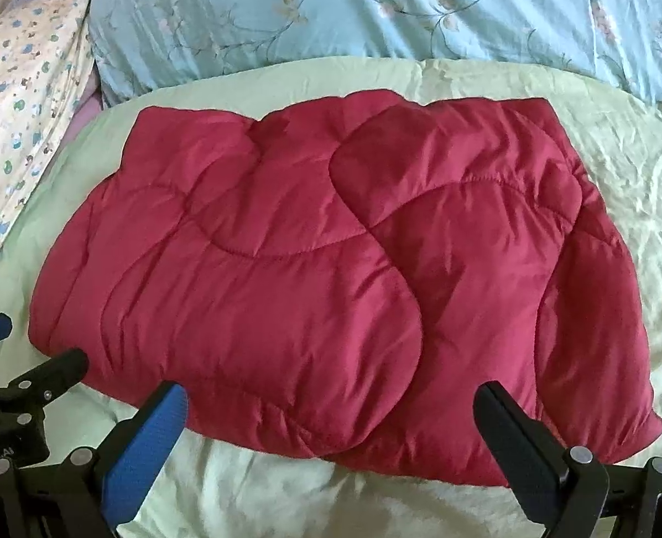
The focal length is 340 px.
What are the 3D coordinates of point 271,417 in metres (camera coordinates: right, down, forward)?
(-0.029, 0.071, 0.151)

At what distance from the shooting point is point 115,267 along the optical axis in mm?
205

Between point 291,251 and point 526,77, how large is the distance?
0.494 m

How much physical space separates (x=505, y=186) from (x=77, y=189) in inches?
22.73

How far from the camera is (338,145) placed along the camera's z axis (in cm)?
24.2

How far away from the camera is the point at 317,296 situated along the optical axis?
0.166 metres

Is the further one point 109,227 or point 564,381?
point 109,227

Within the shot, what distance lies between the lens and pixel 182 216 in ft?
0.745

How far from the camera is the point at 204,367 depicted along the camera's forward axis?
6.29 inches

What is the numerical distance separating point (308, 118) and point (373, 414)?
23.1cm

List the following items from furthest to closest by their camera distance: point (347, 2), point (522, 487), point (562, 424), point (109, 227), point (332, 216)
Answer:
point (347, 2) → point (109, 227) → point (332, 216) → point (562, 424) → point (522, 487)

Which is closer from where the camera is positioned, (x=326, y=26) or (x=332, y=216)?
(x=332, y=216)

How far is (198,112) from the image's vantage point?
0.996 ft

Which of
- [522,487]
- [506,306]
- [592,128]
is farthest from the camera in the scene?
[592,128]

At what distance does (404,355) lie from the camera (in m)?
0.146

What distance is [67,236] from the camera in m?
0.240

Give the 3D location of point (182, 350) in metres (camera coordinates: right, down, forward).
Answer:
(-0.078, 0.043, 0.165)

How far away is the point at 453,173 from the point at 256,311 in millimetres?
143

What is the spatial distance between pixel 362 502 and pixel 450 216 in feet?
0.578

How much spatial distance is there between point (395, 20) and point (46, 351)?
0.615 m

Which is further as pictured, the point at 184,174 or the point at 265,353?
the point at 184,174

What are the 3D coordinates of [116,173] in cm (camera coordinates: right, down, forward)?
(-20.5, -9.4, 27.3)

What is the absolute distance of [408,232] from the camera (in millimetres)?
181
